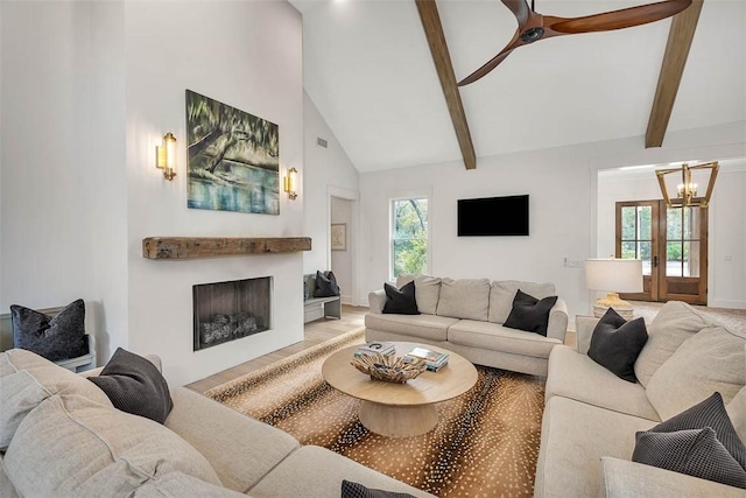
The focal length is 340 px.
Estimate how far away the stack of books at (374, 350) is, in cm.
272.8
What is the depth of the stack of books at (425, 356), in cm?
255.1
